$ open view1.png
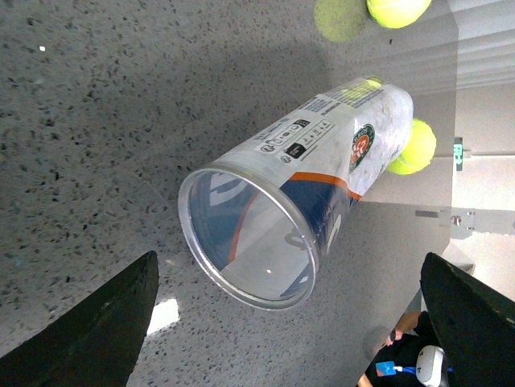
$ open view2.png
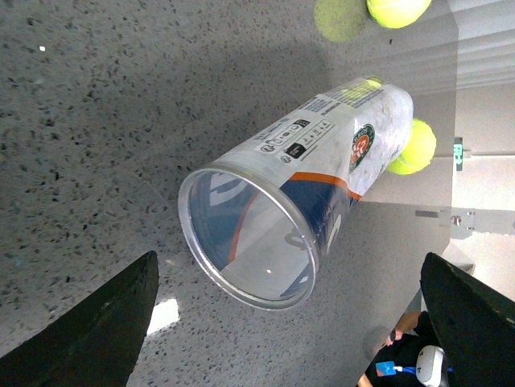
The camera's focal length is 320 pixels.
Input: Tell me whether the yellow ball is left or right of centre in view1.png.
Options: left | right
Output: right
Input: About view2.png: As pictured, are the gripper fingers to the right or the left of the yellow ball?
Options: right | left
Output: left
